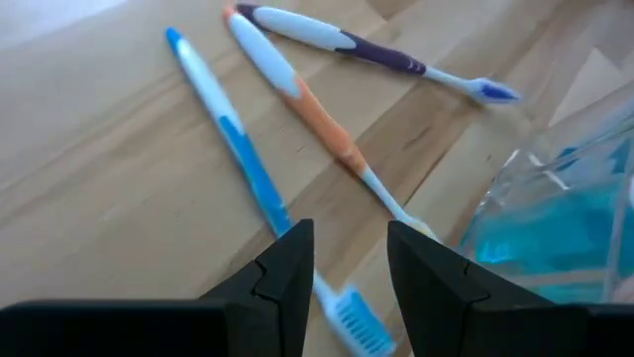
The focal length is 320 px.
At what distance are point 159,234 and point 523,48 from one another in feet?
1.003

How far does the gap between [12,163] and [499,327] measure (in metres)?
0.167

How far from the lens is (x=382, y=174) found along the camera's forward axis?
6.94 inches

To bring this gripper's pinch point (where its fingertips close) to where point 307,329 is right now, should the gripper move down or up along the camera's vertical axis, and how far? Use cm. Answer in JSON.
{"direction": "down", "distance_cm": 4.4}

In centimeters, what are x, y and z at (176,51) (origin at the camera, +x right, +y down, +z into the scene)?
(-7.1, -6.5, 15.9)

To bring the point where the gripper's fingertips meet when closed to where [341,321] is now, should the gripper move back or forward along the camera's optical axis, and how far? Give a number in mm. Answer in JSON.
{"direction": "forward", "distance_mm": 31}

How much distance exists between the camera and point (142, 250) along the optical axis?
0.415ft

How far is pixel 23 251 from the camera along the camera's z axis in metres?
0.114

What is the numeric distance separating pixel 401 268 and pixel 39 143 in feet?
0.484

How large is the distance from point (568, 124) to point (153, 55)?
11.53 inches

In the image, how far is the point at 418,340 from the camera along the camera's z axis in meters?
0.079

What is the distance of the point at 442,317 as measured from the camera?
66mm

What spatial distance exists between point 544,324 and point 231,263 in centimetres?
11.7

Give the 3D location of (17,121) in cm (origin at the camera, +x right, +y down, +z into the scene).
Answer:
(-12.3, -2.4, 12.9)

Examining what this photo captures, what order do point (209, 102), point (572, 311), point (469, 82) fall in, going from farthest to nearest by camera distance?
point (469, 82), point (209, 102), point (572, 311)

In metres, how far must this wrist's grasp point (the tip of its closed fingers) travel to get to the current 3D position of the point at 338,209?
0.051

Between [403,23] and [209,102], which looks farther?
[403,23]

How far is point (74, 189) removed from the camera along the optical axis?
127mm

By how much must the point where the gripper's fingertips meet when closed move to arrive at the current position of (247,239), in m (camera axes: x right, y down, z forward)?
(-0.042, 0.007, 0.031)

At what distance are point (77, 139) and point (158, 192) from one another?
40 millimetres

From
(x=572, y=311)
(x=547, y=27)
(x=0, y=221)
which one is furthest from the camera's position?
(x=547, y=27)

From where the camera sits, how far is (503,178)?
0.669 ft

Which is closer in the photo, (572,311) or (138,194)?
(572,311)

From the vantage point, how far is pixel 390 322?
147 millimetres

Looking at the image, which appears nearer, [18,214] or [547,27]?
[18,214]

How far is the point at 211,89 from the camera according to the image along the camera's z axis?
156 millimetres

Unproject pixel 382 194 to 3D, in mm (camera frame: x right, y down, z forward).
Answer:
(34, 7, 168)
